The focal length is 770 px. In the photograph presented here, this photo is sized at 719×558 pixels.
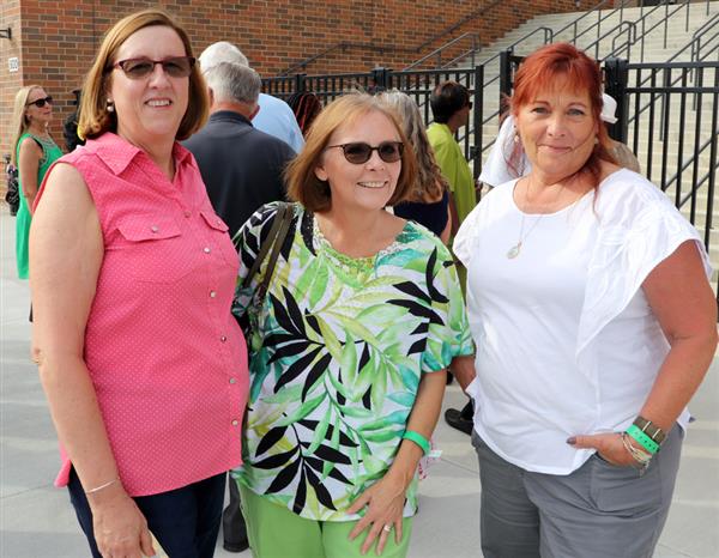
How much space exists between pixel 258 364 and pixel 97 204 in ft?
2.03

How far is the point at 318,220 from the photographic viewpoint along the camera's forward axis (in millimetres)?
2002

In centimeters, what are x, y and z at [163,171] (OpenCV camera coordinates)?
(-47, -26, 183)

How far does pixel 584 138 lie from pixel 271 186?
1.75 metres

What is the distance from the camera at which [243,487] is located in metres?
2.05

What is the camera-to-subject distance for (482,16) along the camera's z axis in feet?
54.4

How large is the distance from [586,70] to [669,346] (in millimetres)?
709

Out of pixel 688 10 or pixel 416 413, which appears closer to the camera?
pixel 416 413

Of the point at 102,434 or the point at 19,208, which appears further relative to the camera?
the point at 19,208

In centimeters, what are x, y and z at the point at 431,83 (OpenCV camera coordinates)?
(129, -347, 1358)

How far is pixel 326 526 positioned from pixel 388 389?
0.39 m

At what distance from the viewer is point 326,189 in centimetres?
202

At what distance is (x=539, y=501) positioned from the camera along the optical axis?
1.92m

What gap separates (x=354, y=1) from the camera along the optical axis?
14.4 meters

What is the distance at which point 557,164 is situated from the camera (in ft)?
6.24

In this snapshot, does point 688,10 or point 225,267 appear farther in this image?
point 688,10

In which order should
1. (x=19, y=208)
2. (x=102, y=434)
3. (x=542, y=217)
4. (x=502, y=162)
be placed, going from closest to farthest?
(x=102, y=434)
(x=542, y=217)
(x=502, y=162)
(x=19, y=208)

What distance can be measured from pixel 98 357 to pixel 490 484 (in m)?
1.07

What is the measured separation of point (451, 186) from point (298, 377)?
3136 mm

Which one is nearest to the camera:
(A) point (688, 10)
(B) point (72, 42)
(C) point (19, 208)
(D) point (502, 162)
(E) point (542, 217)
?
(E) point (542, 217)

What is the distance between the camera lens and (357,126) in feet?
6.26

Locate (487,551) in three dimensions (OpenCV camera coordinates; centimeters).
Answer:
(35, 76, 212)

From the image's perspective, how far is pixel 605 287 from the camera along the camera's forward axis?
5.76 feet
